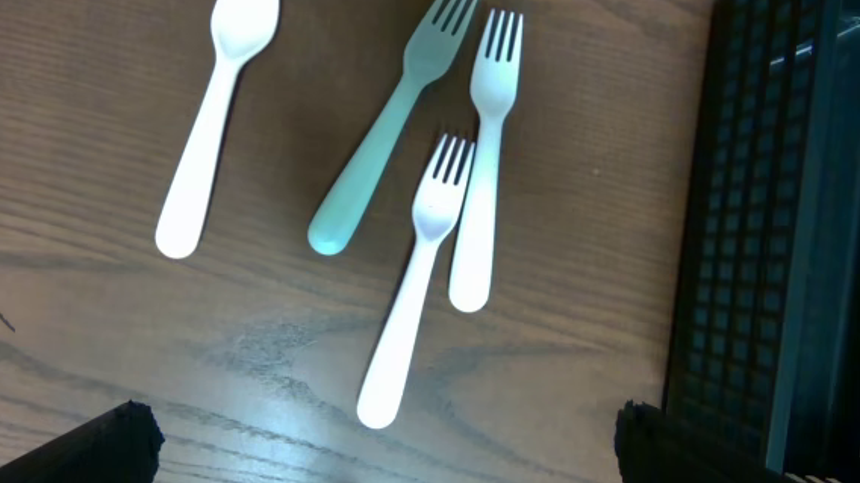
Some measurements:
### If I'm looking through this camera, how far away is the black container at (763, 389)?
20.7 cm.

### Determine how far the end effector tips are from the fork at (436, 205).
18.4 cm.

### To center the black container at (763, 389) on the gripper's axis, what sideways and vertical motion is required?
Right 16.3 cm / down 7.0 cm.

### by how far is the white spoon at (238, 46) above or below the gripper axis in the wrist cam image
Up 5.8 cm.

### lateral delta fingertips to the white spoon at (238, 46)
Left 7.5 cm.

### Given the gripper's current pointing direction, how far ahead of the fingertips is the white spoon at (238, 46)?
20.8 cm.

